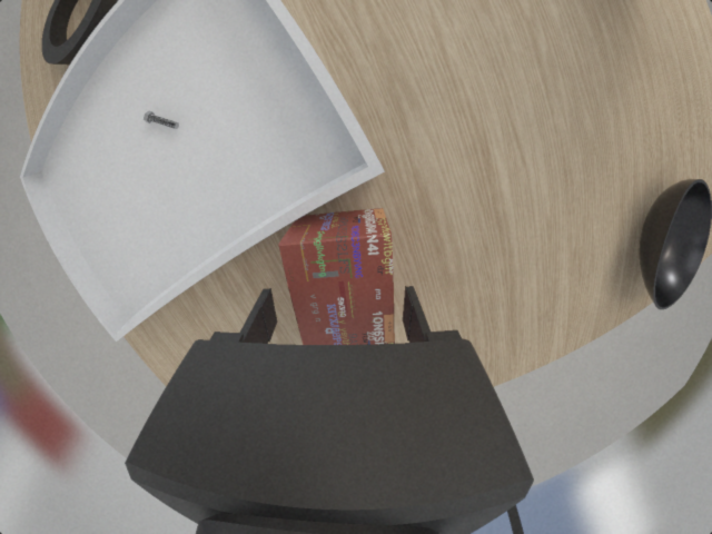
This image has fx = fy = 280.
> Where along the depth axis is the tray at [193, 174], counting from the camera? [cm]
16 centimetres.
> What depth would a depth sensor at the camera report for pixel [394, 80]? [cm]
14 centimetres.
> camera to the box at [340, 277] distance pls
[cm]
14 centimetres.
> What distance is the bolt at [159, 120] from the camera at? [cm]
14 centimetres.
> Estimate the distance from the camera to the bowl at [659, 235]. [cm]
13 centimetres.
